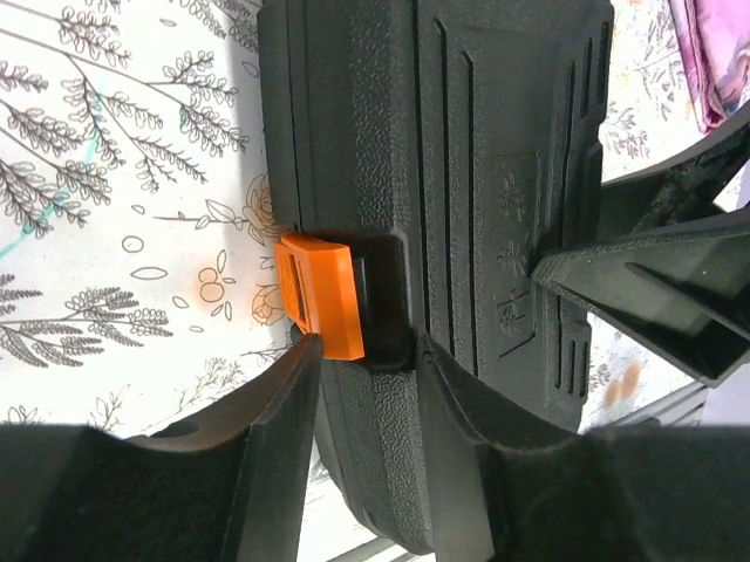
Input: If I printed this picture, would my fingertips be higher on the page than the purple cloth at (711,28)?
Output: no
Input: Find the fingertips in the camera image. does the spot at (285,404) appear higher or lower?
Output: lower
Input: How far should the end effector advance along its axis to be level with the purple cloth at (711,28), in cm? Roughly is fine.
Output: around 32 cm
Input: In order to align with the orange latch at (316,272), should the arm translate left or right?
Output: left
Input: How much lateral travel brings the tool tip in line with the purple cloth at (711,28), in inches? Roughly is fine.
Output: 11 in to the right
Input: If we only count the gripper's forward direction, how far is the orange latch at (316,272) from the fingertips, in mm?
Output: around 9 mm
